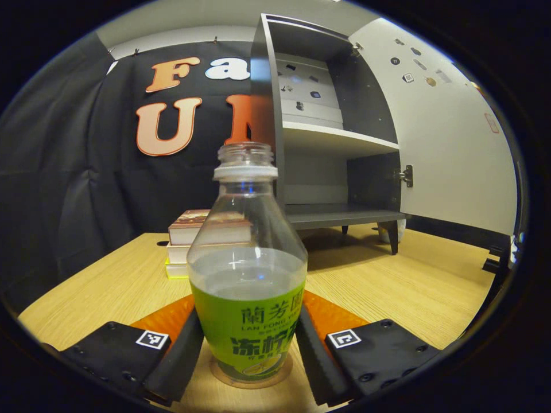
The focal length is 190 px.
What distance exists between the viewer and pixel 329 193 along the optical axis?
64.1 centimetres

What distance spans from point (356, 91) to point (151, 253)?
95.0 centimetres

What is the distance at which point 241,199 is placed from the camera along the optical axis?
0.312ft

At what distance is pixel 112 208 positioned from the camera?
0.603 meters

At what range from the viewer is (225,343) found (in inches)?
3.06

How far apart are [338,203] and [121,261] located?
70.9 centimetres

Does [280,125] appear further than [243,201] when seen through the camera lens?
Yes

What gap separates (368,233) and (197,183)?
2.468 ft

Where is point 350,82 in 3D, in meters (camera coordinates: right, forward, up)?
(0.324, 0.519, 0.545)

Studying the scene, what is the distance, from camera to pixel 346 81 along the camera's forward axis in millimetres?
541

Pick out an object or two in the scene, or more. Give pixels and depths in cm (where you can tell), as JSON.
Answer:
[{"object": "green-labelled bottle", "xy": [247, 276], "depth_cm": 7.8}, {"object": "round coaster", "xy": [252, 385]}]

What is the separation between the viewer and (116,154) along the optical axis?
594 mm

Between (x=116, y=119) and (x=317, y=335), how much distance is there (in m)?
1.082

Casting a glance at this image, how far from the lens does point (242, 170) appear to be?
94mm

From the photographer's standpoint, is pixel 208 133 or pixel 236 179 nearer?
pixel 236 179

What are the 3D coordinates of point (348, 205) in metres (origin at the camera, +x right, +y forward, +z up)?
(0.239, 0.569, 0.003)

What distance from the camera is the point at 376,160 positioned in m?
0.495

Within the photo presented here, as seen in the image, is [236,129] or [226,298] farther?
[236,129]
